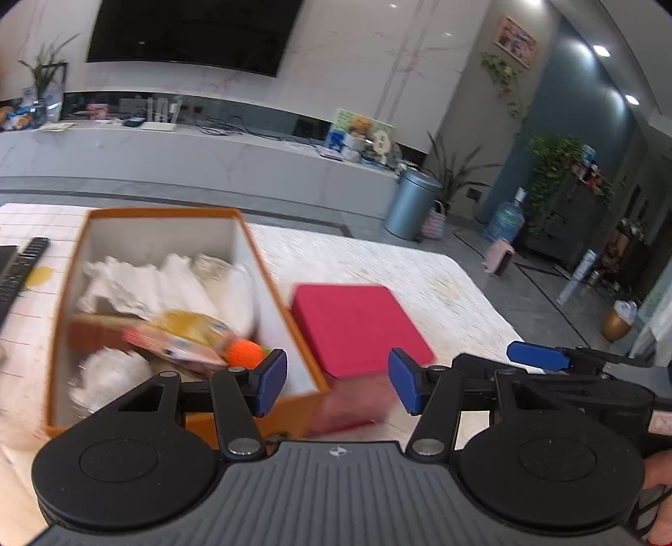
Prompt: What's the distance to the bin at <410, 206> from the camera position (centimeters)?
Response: Roughly 176.5 centimeters.

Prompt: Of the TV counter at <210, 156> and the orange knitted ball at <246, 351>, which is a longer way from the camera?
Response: The TV counter, by depth.

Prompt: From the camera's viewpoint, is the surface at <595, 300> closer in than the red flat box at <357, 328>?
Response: No.

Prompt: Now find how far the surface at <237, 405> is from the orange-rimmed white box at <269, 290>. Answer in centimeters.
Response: About 23.4 centimeters.

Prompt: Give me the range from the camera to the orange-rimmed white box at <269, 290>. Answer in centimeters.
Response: The depth is 30.6 centimeters.

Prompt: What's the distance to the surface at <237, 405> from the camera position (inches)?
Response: Approximately 3.0 inches.

